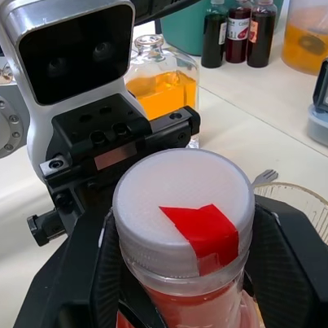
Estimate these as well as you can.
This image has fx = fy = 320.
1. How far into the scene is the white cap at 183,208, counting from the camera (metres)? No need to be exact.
0.08 m.
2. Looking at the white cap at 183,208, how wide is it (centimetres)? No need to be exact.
3 cm.
